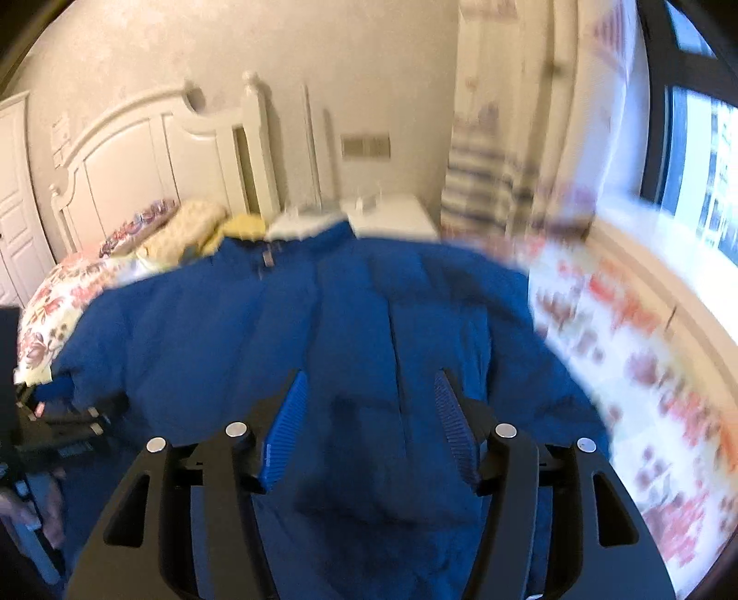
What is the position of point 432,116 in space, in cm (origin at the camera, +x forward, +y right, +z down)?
(86.0, 22.8, -68.7)

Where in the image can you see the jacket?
(360, 323)

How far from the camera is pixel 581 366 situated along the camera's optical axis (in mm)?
202

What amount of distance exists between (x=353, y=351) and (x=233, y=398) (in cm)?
8.2

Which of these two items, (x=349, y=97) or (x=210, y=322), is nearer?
(x=210, y=322)

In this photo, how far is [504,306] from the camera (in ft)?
0.665

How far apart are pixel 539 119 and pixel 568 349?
48.6 cm

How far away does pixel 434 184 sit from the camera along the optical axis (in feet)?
3.353

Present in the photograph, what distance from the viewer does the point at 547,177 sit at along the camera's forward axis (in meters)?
0.355

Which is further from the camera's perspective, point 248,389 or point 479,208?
point 479,208

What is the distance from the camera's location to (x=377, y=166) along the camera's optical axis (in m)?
0.983

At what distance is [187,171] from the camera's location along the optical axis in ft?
2.937

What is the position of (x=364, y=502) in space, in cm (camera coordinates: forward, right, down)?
(11.3, -0.3, 9.5)

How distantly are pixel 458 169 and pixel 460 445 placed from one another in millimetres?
806

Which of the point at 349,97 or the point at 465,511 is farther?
the point at 349,97

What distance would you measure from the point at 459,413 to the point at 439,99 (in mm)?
1089

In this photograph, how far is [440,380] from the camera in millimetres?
105

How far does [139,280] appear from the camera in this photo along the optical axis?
0.251m
